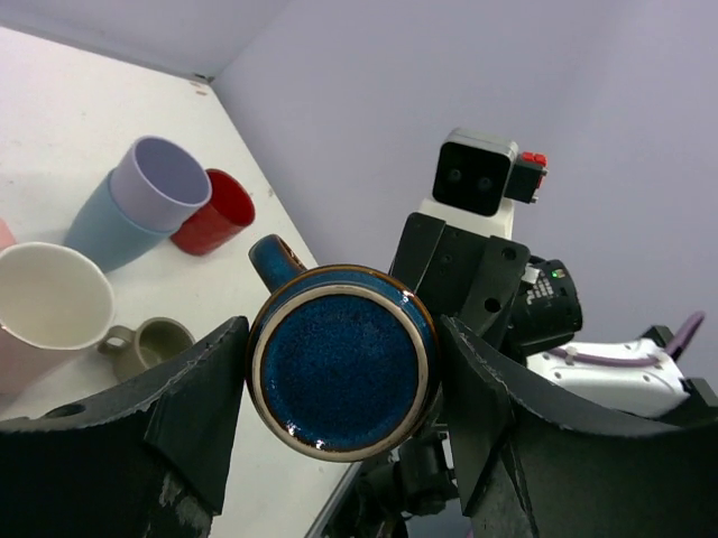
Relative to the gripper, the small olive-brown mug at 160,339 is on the left.
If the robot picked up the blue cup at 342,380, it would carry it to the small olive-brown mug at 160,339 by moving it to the left in the frame.
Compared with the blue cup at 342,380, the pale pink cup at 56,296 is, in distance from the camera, farther.
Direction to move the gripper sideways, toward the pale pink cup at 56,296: left.
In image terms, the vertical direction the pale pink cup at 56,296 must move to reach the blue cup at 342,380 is down.
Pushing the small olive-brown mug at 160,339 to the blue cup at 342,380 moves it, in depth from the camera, closer
